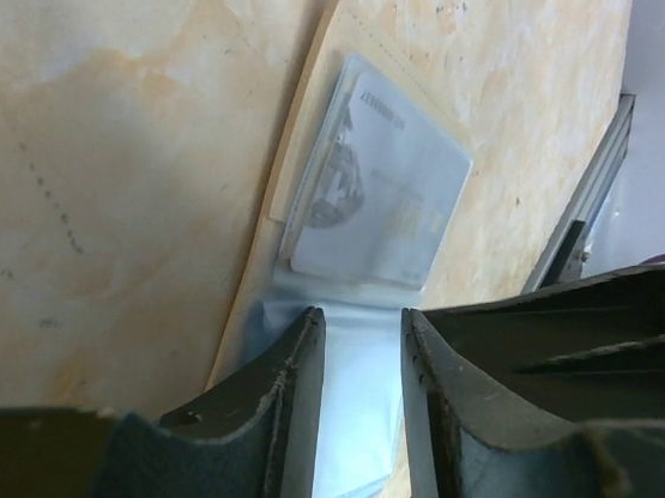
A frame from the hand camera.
<question>Measured from the camera, is the spot at pixel (555, 34) farther than the spot at pixel (215, 107)? Return a boolean.</question>
<answer>True</answer>
<question>Looking at this photo, is the spot at pixel (7, 155) farther from the camera than the spot at pixel (624, 211)? Return a boolean.</question>
<answer>False</answer>
<question>Please compute the straight-line distance between the spot at pixel (7, 155) and the spot at pixel (68, 400). Give it in cm. Round it. Write numbers in words.</question>
<answer>Five centimetres</answer>
<question>Out of the spot at pixel (274, 137) and the spot at pixel (68, 400), which one is the farther away?</question>
<answer>The spot at pixel (274, 137)</answer>
<question>Tell me the distance between the camera and the spot at pixel (276, 129). Give it in cm. Round it. Write numbers in words.</question>
<answer>Thirteen centimetres</answer>
